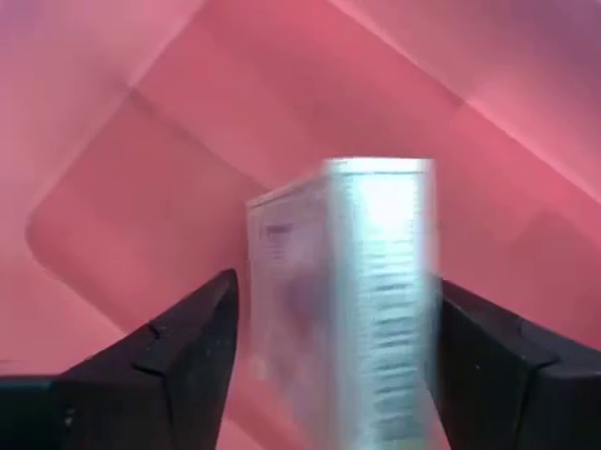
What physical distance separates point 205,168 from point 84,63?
0.237 ft

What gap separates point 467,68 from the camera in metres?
0.175

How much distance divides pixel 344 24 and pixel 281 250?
0.114 m

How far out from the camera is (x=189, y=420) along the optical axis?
2.69 inches

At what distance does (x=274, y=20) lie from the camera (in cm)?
17.7

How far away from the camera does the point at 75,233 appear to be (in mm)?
171

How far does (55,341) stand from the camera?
0.168 metres

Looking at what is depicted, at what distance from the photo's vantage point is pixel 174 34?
177mm

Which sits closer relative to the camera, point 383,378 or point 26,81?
point 383,378

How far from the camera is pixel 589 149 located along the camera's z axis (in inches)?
6.82

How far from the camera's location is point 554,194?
172 millimetres

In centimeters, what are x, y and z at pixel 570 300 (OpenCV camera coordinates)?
(11.2, 3.1, 17.0)

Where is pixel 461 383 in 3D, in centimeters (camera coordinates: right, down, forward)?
(3.1, 3.1, 7.9)

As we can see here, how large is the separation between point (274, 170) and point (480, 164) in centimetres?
8.7

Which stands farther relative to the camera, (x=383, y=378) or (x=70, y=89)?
(x=70, y=89)

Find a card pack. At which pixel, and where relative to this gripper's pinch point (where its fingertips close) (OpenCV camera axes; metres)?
[348,294], offset (0.001, -0.005, -0.028)

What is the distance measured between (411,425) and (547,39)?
0.573ft
